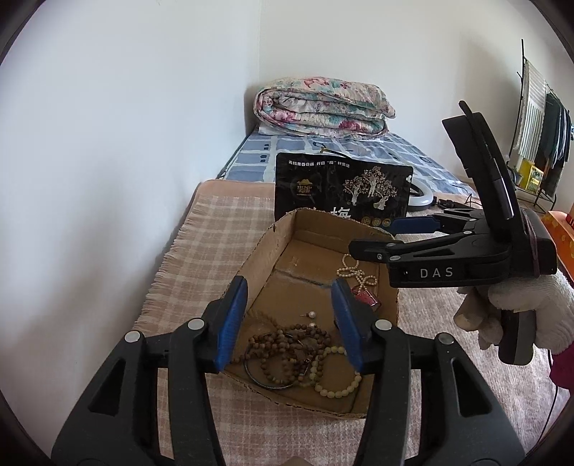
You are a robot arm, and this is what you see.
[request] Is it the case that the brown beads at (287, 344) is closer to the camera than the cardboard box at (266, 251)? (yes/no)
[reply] yes
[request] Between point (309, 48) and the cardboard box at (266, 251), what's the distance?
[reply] Around 1514 mm, point to point.
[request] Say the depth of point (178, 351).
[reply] Roughly 62 mm.
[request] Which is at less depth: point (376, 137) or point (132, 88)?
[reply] Point (132, 88) is in front.
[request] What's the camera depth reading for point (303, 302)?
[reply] Depth: 275 mm.
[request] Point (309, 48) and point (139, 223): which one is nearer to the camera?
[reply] That's point (139, 223).
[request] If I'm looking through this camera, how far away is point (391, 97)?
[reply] Maybe 1332 mm.
